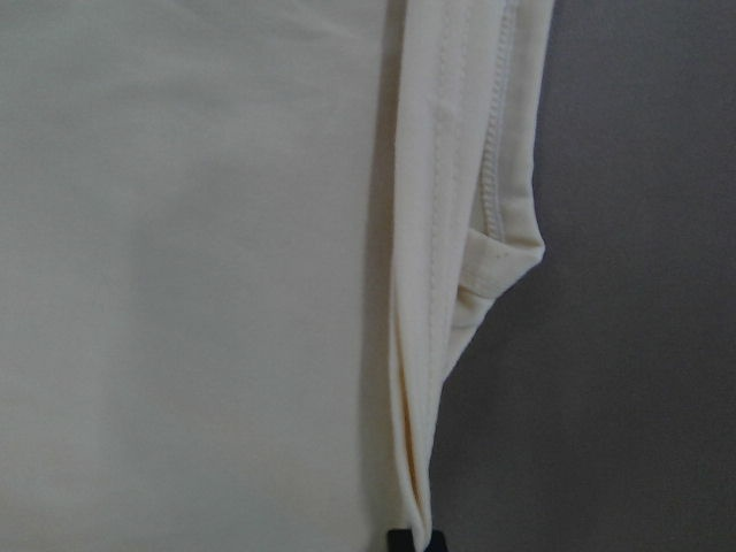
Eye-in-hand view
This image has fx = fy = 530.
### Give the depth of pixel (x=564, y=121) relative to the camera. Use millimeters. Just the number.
174

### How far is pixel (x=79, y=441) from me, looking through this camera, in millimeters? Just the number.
171

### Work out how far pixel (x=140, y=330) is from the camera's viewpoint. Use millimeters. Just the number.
167

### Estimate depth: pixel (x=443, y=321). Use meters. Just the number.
0.160

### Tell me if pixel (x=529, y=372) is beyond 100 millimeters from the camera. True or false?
True.

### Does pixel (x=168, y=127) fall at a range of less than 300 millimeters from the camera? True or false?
True.

